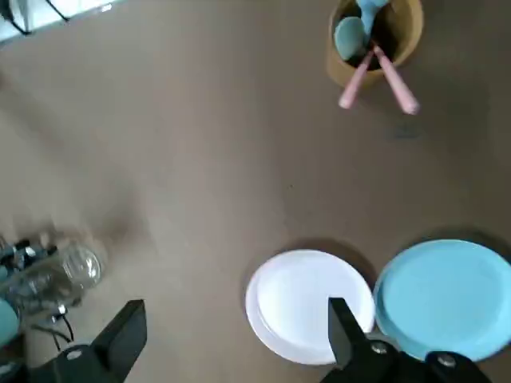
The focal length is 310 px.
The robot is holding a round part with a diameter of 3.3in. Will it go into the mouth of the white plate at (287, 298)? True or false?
True.

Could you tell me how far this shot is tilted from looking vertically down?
17 degrees.

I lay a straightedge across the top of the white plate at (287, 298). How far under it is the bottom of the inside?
0.5in.

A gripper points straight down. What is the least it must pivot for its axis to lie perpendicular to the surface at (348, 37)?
55 degrees.

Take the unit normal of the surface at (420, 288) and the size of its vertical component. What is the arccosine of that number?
2 degrees.

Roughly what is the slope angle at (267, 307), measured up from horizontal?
1 degree.

